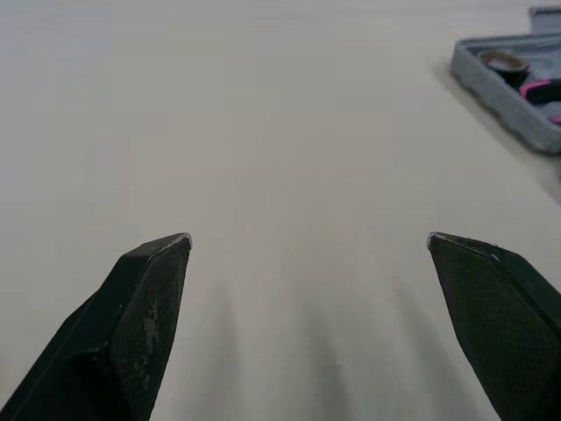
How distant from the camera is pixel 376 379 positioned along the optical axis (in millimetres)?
128

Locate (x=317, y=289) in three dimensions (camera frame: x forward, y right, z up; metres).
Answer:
(0.151, 0.014, -0.034)

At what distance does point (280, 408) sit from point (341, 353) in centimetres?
3.1

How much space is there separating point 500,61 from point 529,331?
0.27m

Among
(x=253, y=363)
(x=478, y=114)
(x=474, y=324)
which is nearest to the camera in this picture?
(x=474, y=324)

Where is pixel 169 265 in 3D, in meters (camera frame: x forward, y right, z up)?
(0.082, -0.027, -0.013)

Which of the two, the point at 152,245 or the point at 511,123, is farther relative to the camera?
the point at 511,123

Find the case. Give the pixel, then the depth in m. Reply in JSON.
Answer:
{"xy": [508, 89], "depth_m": 0.229}

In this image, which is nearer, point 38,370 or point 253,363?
point 38,370

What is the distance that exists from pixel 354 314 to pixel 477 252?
0.248 ft

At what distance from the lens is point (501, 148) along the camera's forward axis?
0.23 metres

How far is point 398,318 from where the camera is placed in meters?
0.14

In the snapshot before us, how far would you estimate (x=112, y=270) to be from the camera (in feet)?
0.23

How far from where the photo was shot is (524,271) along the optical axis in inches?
2.71

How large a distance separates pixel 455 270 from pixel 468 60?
23.2cm

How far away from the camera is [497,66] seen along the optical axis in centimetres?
25.6

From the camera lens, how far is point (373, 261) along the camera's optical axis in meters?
0.16

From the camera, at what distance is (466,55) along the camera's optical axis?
10.24 inches
